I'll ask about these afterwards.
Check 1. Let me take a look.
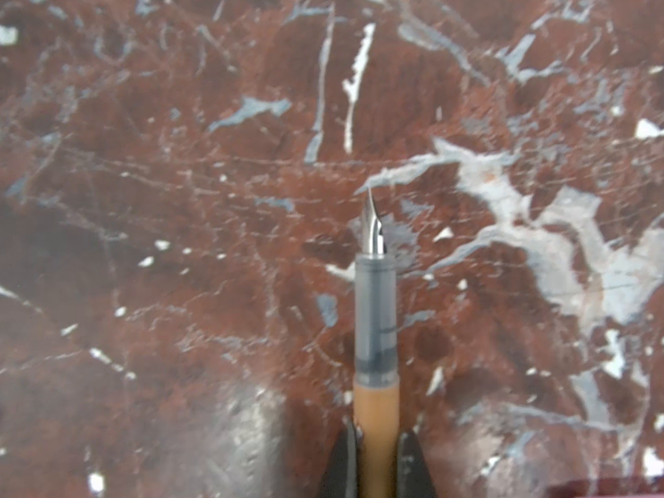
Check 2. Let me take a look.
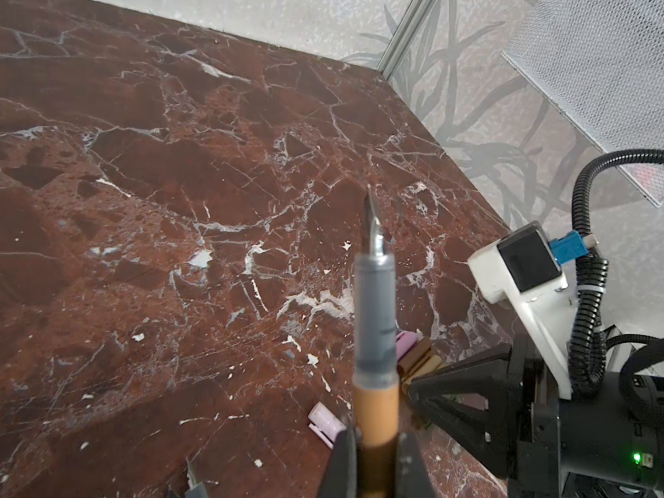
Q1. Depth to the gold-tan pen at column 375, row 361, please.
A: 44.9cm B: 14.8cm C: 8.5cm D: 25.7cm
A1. C

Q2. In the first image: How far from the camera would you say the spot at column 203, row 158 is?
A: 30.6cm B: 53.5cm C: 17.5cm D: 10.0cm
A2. D

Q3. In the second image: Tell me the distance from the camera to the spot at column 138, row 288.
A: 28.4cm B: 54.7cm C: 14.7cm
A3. A

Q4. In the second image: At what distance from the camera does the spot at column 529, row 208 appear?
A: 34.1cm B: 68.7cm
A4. B

